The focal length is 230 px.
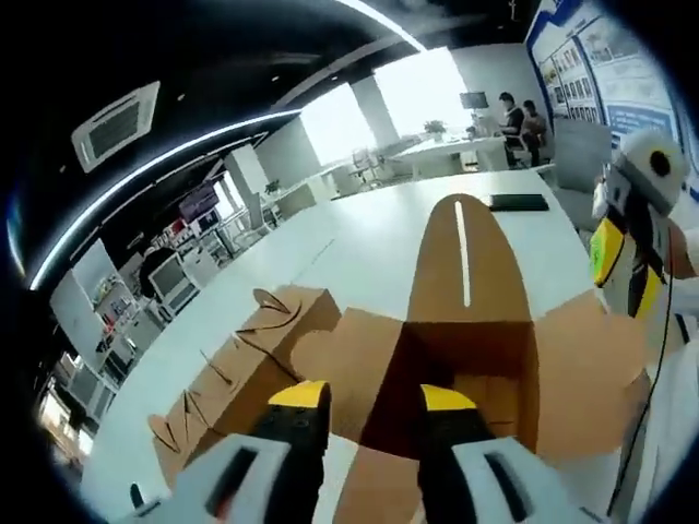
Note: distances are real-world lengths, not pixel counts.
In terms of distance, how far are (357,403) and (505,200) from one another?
0.514 meters

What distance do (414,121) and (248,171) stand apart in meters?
3.937

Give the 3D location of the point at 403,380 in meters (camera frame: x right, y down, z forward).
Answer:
(0.027, 0.072, 0.154)

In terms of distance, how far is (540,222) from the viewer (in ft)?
1.107

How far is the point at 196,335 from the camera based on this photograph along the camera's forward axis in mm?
476

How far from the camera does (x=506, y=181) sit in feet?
1.798

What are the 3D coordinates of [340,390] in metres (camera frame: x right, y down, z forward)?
(-0.016, 0.068, 0.131)

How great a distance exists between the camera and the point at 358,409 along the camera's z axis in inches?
4.77

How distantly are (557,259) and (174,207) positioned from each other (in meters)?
6.686

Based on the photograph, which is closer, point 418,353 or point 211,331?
point 418,353

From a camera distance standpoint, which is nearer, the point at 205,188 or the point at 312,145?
the point at 205,188

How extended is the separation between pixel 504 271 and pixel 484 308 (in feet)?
0.099

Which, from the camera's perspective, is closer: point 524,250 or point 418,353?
point 418,353

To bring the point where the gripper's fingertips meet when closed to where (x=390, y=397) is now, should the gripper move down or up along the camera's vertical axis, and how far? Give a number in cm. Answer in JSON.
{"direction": "down", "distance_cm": 2.7}

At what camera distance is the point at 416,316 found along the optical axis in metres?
0.167

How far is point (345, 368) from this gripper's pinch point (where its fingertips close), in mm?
22

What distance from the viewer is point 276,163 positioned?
4852 millimetres

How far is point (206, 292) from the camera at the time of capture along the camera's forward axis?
73.4 cm

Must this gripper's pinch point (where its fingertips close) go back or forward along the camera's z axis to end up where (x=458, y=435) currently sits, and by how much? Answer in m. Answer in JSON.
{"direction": "back", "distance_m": 0.062}

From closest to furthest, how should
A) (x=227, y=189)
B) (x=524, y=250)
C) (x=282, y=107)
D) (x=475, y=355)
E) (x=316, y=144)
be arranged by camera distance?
(x=475, y=355), (x=524, y=250), (x=282, y=107), (x=316, y=144), (x=227, y=189)

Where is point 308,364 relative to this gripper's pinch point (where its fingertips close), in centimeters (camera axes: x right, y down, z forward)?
(-3.7, 0.7, 2.3)

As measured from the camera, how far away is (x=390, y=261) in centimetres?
41.7

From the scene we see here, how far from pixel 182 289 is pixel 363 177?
363.0 centimetres

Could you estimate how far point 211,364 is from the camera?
0.199 meters

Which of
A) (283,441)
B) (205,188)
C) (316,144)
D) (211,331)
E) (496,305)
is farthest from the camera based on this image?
(316,144)

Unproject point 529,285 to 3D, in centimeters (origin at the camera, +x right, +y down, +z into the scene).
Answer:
(21.0, 0.6, 24.4)

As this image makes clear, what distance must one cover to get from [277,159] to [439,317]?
19.486 ft
